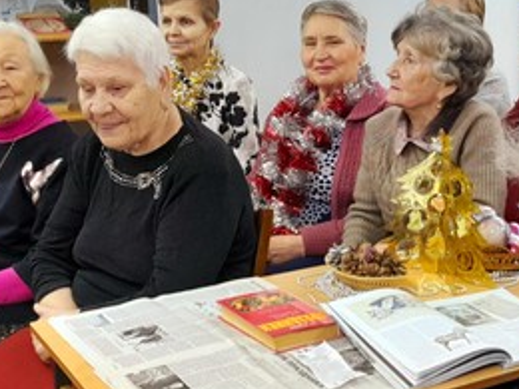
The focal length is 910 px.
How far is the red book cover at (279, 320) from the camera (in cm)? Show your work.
Endpoints: (224, 297), (328, 340)
Physical span ~ 20.5 cm
Span in pixels = sqrt((328 - 224)**2 + (340 - 297)**2) = 113 px
Depth = focal length * physical span / span in pixels = 910 * 20.5 / 113 = 165.1 cm
